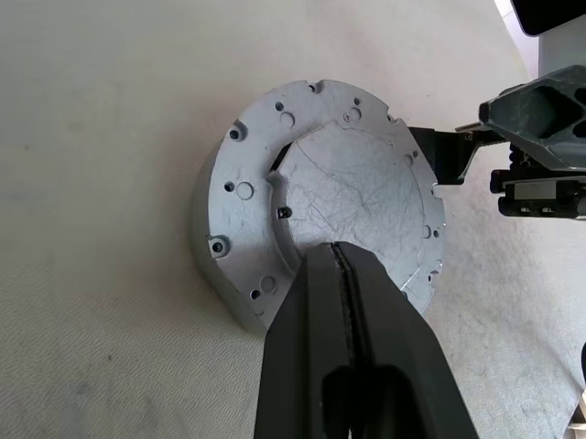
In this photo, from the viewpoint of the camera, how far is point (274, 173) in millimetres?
110

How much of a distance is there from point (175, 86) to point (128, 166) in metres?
0.04

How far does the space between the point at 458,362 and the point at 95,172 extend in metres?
0.21

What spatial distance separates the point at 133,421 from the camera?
0.370ft

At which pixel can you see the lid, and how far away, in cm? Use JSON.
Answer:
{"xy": [352, 196], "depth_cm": 12.1}

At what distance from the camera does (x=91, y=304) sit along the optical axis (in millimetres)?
115

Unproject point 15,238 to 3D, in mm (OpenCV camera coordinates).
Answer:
(-85, 5, 108)

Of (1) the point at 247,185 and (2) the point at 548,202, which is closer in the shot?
(1) the point at 247,185

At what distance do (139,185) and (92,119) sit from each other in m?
0.03

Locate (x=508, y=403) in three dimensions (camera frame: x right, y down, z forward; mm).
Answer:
(139, 118, 229)

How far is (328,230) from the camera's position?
113mm

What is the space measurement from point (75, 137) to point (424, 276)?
135 millimetres

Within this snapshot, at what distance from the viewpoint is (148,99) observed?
14.5cm

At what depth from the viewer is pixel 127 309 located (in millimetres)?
120

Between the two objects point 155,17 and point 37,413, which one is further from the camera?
point 155,17

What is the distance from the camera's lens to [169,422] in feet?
0.39

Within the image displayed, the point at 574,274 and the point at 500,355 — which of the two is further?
the point at 574,274

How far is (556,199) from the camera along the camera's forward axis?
0.528ft
